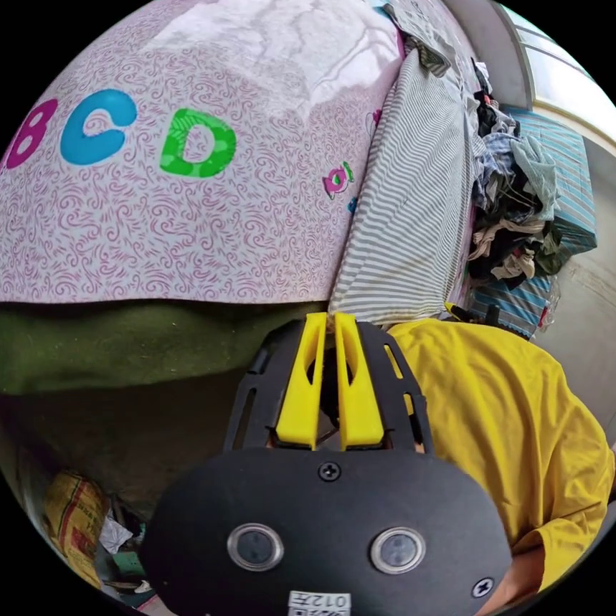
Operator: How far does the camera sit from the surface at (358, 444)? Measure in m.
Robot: 0.057 m
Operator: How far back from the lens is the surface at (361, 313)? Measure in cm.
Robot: 27.2 cm
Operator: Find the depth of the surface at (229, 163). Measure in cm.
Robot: 11.2 cm
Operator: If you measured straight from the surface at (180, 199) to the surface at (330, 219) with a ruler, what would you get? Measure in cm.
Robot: 13.6 cm
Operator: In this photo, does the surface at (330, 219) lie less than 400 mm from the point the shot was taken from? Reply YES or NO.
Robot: YES
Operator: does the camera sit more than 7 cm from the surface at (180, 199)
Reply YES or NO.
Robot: YES
